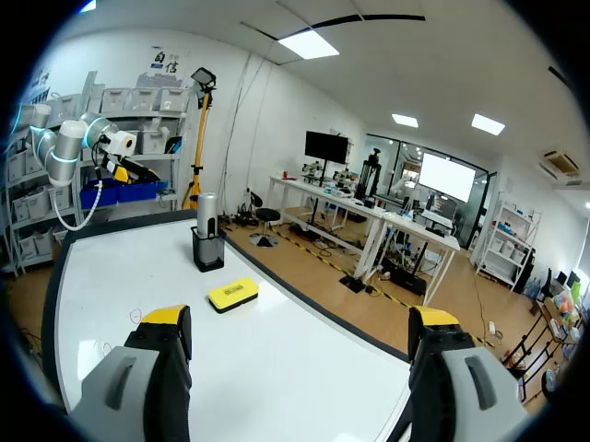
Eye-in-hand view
In camera coordinates, the eraser at <231, 294> has a depth of 37 centimeters.
The point at <434, 264> sits 229 centimeters from the camera.
From the camera's viewpoint, the closer of the point at <268, 361> and the point at <355, 246> is the point at <268, 361>.
The photo places the point at <296, 225> at a depth of 318 centimeters.
In camera coordinates, the point at <437, 87> has a depth of 174 centimeters.
Between the point at <239, 159> and the eraser at <231, 294>, the distance is 267 centimeters.
From the camera's viewpoint, the closer of the point at <239, 159> and the point at <171, 177> is the point at <171, 177>.
